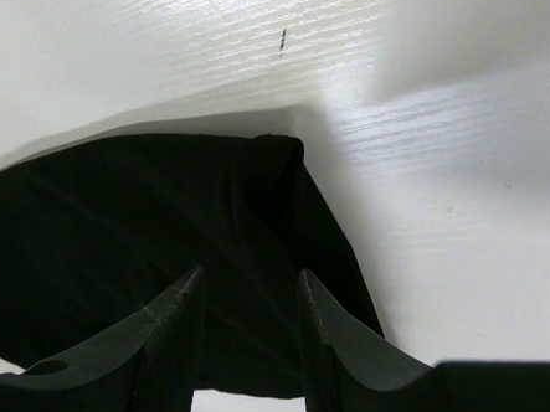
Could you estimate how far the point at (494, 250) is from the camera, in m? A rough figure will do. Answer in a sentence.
The point at (494, 250) sits about 0.19 meters away.
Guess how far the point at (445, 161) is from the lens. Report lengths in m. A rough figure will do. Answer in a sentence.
It's 0.17 meters away.
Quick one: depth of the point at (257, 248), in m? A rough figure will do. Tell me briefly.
Roughly 0.19 meters.
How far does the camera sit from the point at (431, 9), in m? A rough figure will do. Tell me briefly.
Roughly 0.14 meters from the viewpoint.
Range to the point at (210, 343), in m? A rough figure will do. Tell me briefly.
0.26 meters or so.
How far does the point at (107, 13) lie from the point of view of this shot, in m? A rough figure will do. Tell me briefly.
About 0.18 meters.
